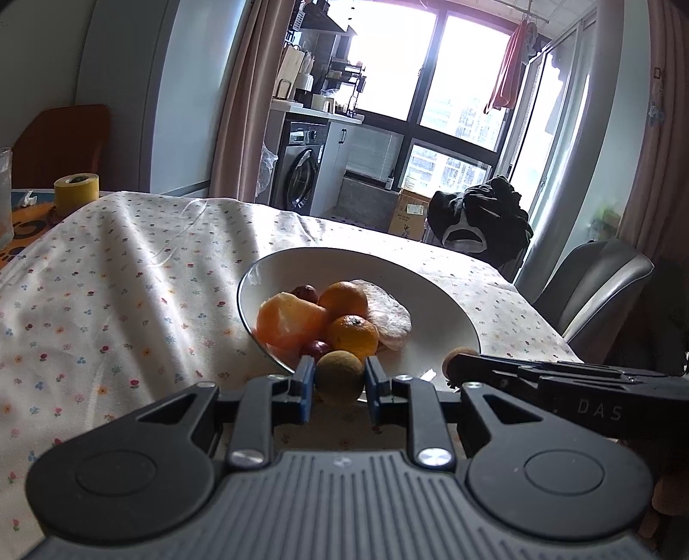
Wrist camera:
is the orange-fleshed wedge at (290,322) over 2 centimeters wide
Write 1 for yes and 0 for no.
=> 1
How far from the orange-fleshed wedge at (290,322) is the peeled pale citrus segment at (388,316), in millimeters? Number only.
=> 101
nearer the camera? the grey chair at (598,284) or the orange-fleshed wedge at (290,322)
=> orange-fleshed wedge
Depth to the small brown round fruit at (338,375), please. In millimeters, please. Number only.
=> 129
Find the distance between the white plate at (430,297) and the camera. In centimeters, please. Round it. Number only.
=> 32
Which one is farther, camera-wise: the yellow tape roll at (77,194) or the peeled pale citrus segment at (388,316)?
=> yellow tape roll
